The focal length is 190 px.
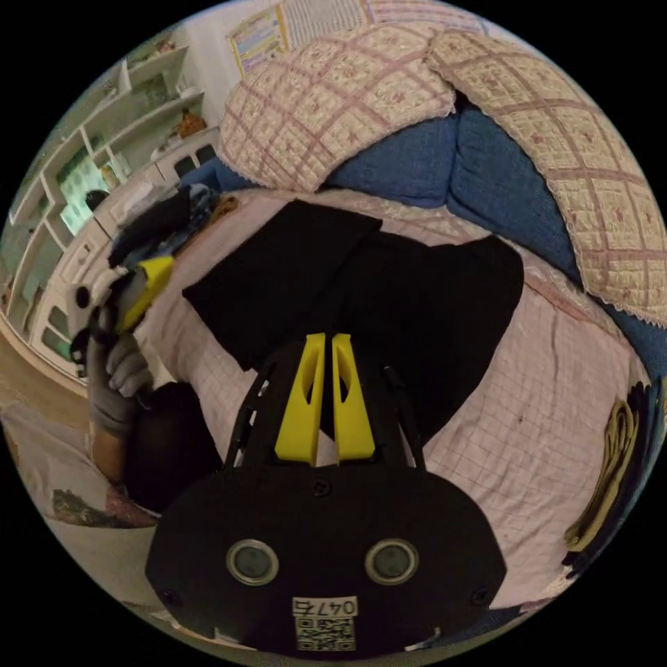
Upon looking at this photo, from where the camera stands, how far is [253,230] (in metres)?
0.488

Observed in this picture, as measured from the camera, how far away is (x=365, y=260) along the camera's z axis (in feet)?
1.088

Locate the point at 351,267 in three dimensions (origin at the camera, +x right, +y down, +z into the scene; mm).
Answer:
(32, -123, 330)

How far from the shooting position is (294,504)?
4.1cm

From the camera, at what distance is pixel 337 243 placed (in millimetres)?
364

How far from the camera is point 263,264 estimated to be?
1.241 ft

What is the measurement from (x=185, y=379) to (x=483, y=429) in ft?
1.671

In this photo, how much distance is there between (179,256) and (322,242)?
59.1cm

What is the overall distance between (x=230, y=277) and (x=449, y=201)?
595 mm

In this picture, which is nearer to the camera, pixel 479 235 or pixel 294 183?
pixel 479 235

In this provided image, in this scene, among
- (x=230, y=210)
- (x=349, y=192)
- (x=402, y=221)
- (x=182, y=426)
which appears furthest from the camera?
(x=230, y=210)

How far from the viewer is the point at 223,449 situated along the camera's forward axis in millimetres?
251

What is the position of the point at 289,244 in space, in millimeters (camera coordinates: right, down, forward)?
(-97, -201, 392)

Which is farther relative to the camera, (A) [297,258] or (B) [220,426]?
(A) [297,258]

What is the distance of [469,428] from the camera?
20.0 centimetres

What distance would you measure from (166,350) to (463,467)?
0.611 m

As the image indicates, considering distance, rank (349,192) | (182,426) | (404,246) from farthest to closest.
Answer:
(349,192) → (404,246) → (182,426)

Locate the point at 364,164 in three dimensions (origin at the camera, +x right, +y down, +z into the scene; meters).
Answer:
(0.081, -0.458, 0.394)

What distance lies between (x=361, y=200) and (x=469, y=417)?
1.905ft

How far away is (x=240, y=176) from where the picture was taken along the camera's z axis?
0.637 m

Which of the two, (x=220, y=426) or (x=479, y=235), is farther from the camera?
(x=479, y=235)

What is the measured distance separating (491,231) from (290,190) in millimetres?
676

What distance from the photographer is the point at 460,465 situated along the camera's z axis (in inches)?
7.12
